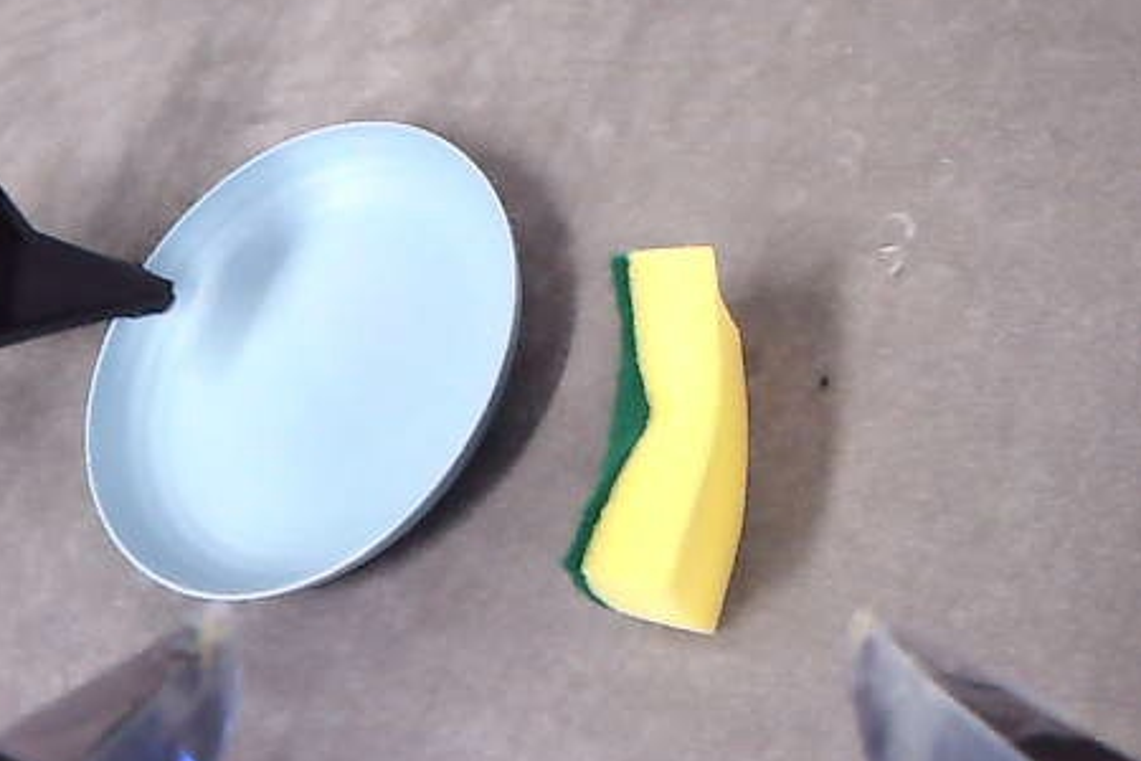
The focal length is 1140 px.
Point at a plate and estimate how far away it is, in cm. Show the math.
Pixel: (282, 419)
Endpoints: (179, 590), (432, 135)
Span in pixels = √((432 − 179)² + (590 − 135)²) = 521 px
Real span ≈ 19.9 cm
Depth = focal length × real span / span in pixels = 1140 × 19.9 / 521 = 43.5 cm
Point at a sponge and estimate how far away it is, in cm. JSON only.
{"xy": [660, 533], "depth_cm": 30.2}
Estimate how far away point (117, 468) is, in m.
0.462
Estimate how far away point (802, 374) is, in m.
0.370
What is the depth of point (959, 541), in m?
0.328
